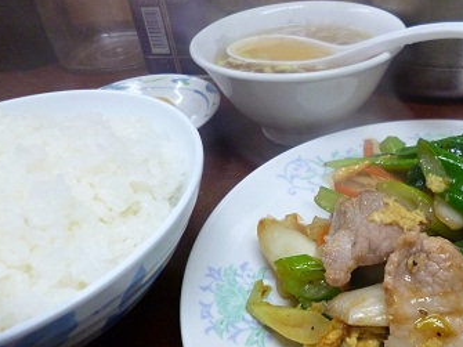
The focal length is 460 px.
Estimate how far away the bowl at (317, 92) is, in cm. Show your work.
Opposite edges: (190, 53), (393, 54)
True size: about 12.7 cm
Size in the image = sqrt((393 - 190)^2 + (54 - 53)^2) = 203 px
Depth = focal length * true size / size in the image = 460 * 12.7 / 203 = 28.8 cm
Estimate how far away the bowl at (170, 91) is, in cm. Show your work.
Opposite edges: (112, 82), (207, 121)
True size: about 6.6 cm
Size in the image = sqrt((207 - 112)^2 + (121 - 82)^2) = 103 px
Depth = focal length * true size / size in the image = 460 * 6.6 / 103 = 29.5 cm
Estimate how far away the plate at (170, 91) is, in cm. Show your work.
Opposite edges: (111, 82), (206, 122)
True size: about 6.6 cm
Size in the image = sqrt((206 - 111)^2 + (122 - 82)^2) = 103 px
Depth = focal length * true size / size in the image = 460 * 6.6 / 103 = 29.5 cm
